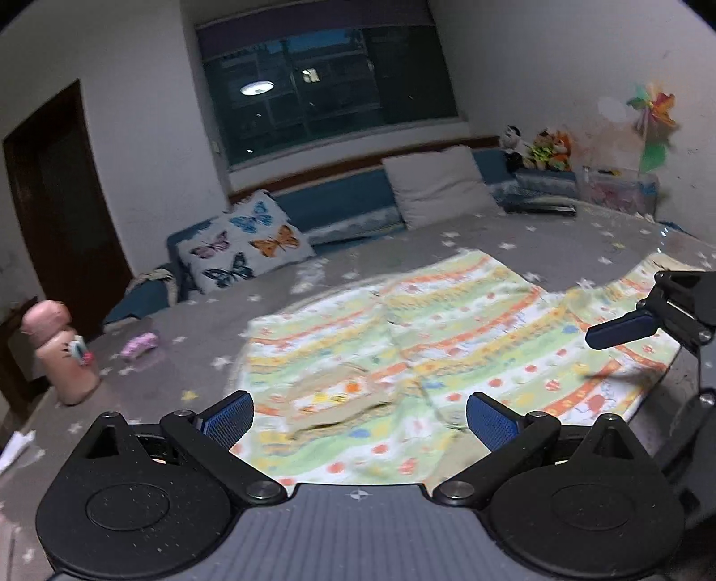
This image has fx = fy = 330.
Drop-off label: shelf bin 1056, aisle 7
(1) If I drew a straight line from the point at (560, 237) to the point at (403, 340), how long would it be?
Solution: 35.9 cm
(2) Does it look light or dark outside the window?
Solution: Dark
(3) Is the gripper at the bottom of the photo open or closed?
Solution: Open
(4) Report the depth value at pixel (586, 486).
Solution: 5.1 cm
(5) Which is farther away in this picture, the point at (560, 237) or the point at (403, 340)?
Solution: The point at (560, 237)
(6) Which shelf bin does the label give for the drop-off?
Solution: Shelf bin 1056
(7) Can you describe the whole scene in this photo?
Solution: A gripper with black jaws and blue pads is held over a bed with a grey, star-patterned cover. A colourful striped and dotted cloth is spread on the bed, with cushions, soft toys and a pinwheel further back. Behind the bed are pale walls, a window and a dark doorway.
